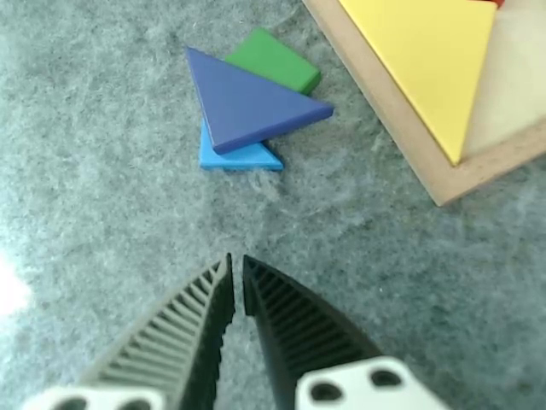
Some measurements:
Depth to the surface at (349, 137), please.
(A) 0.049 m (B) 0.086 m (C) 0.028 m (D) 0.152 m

D

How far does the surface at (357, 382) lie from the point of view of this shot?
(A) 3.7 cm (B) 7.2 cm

B

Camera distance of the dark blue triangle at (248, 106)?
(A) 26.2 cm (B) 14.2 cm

B

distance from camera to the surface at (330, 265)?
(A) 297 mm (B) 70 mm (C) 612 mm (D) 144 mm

D

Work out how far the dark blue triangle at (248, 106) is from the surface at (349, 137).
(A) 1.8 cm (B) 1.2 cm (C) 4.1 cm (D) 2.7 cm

C

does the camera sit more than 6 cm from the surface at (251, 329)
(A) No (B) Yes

B

